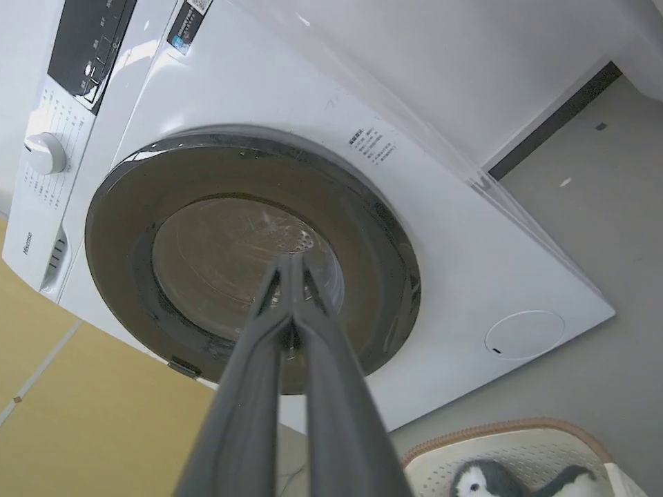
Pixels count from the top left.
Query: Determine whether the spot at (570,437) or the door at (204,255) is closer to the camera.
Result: The spot at (570,437).
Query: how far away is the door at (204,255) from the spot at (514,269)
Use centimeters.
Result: 45.1 centimeters.
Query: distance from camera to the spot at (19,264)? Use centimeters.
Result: 53.3 centimeters.
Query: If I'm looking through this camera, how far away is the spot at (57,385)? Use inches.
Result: 36.2 inches.
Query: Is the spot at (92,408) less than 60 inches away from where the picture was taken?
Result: Yes.
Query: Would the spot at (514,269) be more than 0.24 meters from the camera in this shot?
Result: Yes.
